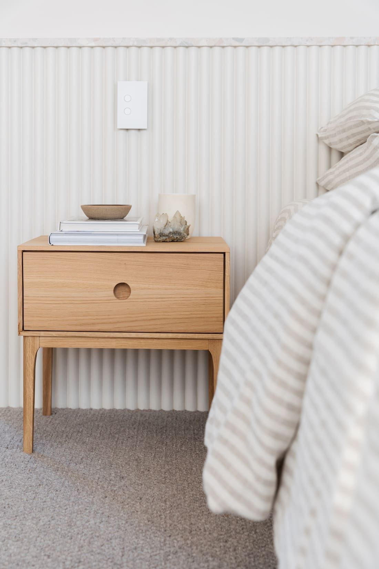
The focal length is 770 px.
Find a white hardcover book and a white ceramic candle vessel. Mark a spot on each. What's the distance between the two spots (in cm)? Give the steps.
White hardcover book: pixel (100, 224), depth ≈ 173.8 cm
White ceramic candle vessel: pixel (178, 206), depth ≈ 189.3 cm
Gap in the image plane ≈ 18.1 cm
Depth gap = 189.3 − 173.8 = 15.5 cm
Total distance = √(gap in the image plane² + depth gap²) = √(18.1² + 15.5²) = 23.8 cm
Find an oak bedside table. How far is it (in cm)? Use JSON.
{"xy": [120, 302], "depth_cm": 171.2}
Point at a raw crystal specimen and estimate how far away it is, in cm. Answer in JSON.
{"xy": [170, 227], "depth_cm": 181.7}
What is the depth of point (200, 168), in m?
1.992
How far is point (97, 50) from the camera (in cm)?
197.0
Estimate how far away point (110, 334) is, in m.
1.720
